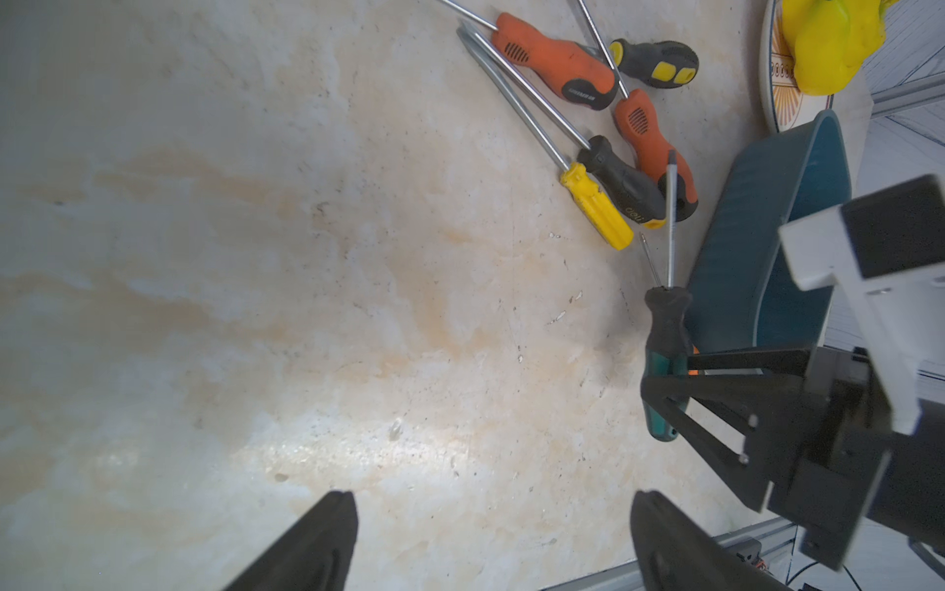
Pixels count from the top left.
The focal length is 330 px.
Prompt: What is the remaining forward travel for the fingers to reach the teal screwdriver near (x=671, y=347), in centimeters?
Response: 11.1

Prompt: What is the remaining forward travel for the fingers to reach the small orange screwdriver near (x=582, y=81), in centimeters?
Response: 16.7

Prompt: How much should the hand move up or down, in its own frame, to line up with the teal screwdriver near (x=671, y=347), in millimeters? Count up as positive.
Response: -24

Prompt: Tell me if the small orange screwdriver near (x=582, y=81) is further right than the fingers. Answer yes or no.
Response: yes

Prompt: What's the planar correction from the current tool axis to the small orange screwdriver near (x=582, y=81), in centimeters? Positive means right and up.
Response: 5.9, 11.3

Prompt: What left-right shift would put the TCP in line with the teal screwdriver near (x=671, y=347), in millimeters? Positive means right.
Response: 117

